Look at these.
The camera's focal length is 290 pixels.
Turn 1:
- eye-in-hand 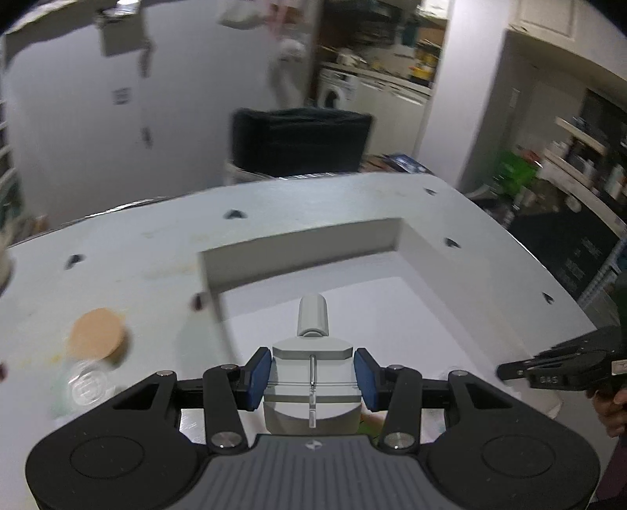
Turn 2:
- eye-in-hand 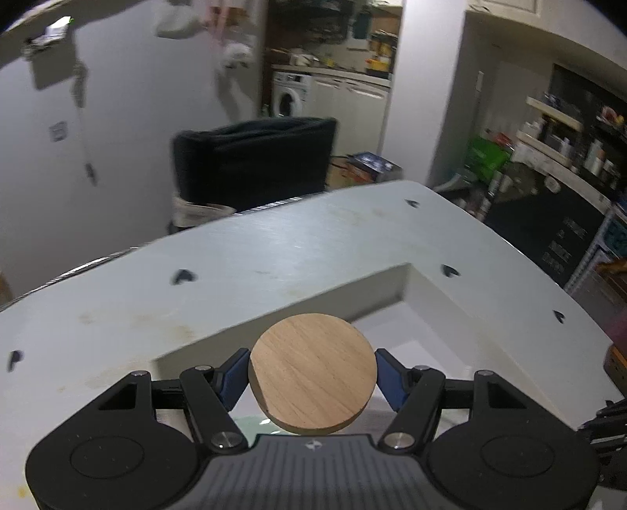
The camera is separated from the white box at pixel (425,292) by twenty-nine centimetres.
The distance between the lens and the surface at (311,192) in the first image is fifty centimetres.
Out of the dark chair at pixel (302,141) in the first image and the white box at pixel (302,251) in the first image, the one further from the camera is the dark chair.
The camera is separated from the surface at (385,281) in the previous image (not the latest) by thirty-six centimetres.
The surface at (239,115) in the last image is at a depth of eighty-four centimetres.
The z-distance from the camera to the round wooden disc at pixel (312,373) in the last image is thirteen centimetres.
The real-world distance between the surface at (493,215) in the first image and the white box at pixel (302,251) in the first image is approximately one hundred seventy-four centimetres.
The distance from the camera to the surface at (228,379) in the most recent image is eleven centimetres.
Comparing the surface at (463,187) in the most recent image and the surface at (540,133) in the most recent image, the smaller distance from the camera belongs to the surface at (540,133) in the most recent image.
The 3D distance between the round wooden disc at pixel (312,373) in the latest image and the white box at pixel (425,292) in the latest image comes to twenty centimetres.
